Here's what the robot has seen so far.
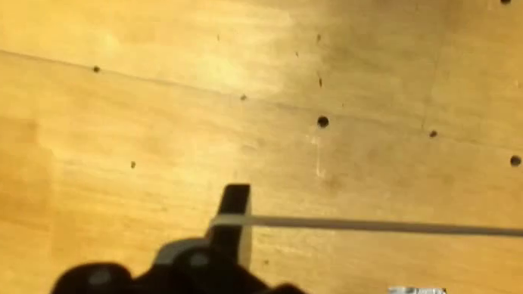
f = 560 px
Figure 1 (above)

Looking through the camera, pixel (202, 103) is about 48 centimeters away.
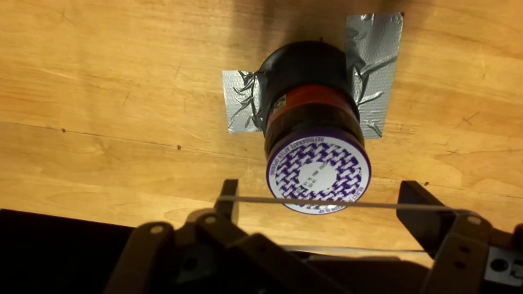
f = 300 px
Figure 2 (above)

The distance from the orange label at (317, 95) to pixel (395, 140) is 16 centimeters.
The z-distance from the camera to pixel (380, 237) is 40 centimeters.
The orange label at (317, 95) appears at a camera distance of 21 centimeters.
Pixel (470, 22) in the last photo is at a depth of 26 centimeters.
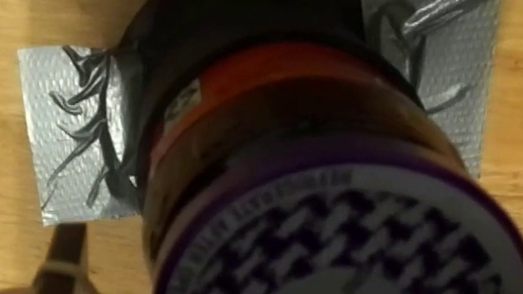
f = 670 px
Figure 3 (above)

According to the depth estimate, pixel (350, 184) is 11 centimeters from the camera.
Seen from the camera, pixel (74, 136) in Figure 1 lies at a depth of 50 centimeters.
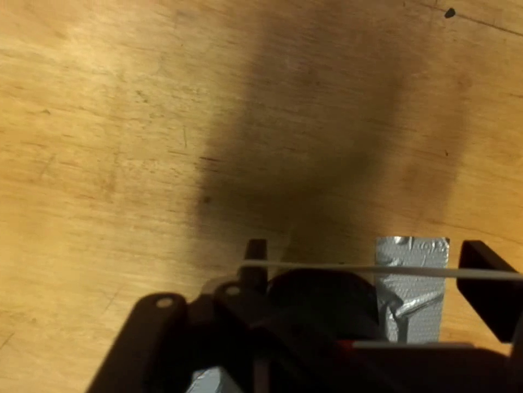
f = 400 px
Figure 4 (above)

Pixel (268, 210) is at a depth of 24 centimeters.
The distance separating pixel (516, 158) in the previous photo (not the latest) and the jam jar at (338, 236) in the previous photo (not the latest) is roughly 17 centimeters.
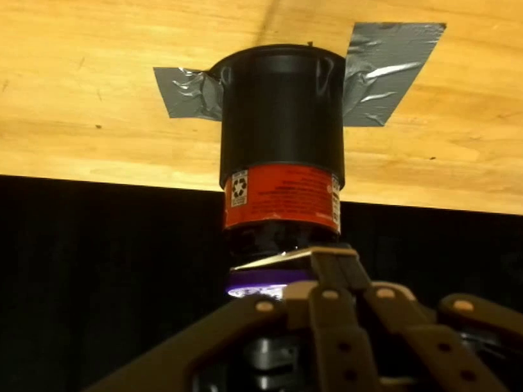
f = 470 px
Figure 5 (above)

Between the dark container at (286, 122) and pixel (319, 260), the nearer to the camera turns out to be pixel (319, 260).
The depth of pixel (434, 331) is 10 centimeters.
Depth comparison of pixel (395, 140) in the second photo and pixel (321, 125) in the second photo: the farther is pixel (395, 140) in the second photo.
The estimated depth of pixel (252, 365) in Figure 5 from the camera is 12 centimeters.
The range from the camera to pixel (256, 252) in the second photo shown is 9 centimeters.
